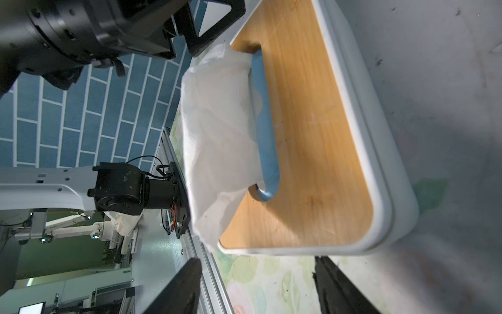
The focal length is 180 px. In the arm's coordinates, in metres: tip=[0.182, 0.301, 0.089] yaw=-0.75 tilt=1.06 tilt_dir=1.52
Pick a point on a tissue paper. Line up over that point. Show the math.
Tissue paper: at (217, 136)
Where the gripper would land: (269, 260)
Offset right in the picture ≈ -0.010 m
Offset up in the picture ≈ 0.065 m
Picture right, in the arm's axes = (cos(yaw), sin(yaw)) = (cos(-0.75), sin(-0.75)) = (0.732, -0.682)
Picture up, in the arm's axes = (-sin(yaw), cos(yaw)) = (0.682, 0.732)
Move = offset right · picture right + offset up · picture up = -0.010 · (0.732, -0.682) + 0.065 · (0.682, 0.732) = (0.037, 0.054) m
Goal = tip + move = (0.182, 0.301) + (0.037, 0.054) = (0.219, 0.355) m
Length of the move = √(0.037² + 0.054²) = 0.065 m
Lined up before the move (within 0.02 m)? 0.065 ≥ 0.02, so no
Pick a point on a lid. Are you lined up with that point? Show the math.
Lid: at (313, 136)
Where the gripper would land: (269, 260)
Offset right in the picture ≈ 0.034 m
Offset up in the picture ≈ 0.060 m
Picture right, in the arm's axes = (cos(yaw), sin(yaw)) = (cos(-0.75), sin(-0.75)) = (0.732, -0.682)
Picture up, in the arm's axes = (-sin(yaw), cos(yaw)) = (0.682, 0.732)
Move = offset right · picture right + offset up · picture up = 0.034 · (0.732, -0.682) + 0.060 · (0.682, 0.732) = (0.066, 0.021) m
Goal = tip + move = (0.182, 0.301) + (0.066, 0.021) = (0.248, 0.322) m
Length of the move = √(0.066² + 0.021²) = 0.069 m
Lined up (within 0.02 m)? 0.069 ≥ 0.02, so no
